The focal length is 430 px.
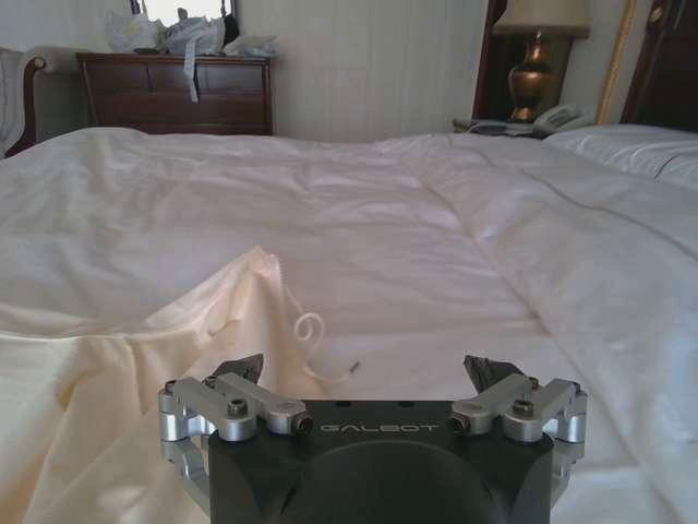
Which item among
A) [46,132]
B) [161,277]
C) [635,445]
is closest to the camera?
[635,445]

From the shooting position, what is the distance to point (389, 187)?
0.953m

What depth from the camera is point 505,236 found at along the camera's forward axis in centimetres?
61.2

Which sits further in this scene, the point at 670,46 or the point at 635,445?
the point at 670,46

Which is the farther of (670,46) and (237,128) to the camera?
(237,128)

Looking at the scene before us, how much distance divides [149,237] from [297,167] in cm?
55.4

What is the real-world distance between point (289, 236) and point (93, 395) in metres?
0.377

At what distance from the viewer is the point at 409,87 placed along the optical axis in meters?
3.336

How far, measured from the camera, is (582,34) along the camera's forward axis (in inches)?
77.23

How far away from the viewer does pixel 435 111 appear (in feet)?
11.258

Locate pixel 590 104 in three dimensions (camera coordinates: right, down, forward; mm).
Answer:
(1178, -770, 2025)

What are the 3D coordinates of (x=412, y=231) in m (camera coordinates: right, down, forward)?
(0.107, -0.052, 0.671)

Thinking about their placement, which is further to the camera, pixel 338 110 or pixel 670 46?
pixel 338 110

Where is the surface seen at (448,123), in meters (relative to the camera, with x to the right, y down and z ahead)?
(0.848, -1.149, 3.462)

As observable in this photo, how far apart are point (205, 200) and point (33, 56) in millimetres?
2377

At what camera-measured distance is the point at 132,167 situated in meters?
1.035

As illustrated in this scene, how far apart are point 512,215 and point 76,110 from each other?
10.652 feet

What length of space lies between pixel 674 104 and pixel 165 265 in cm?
180.9

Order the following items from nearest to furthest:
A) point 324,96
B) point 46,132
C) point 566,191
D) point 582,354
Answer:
point 582,354 → point 566,191 → point 46,132 → point 324,96

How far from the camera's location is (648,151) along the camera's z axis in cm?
120.6

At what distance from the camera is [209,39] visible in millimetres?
2685

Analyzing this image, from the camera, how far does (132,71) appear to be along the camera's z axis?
266.1 cm

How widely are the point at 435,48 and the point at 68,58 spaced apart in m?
2.492
